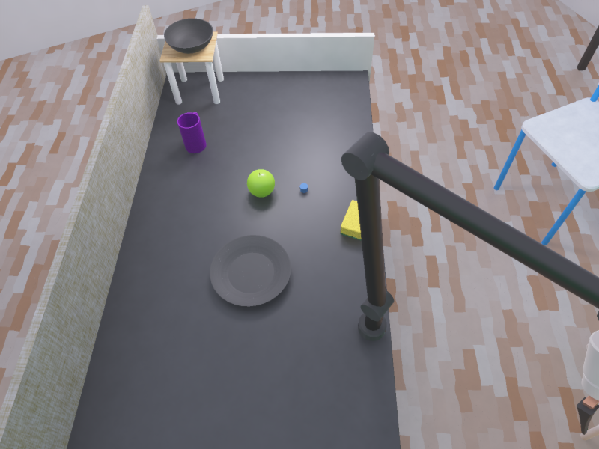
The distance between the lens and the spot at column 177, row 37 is 5.3 ft.
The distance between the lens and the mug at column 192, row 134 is 5.0 ft.
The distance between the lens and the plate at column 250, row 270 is 4.4 ft.
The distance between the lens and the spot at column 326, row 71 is 6.0 ft.
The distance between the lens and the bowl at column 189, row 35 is 5.4 ft.
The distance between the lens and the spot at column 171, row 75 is 5.4 ft.
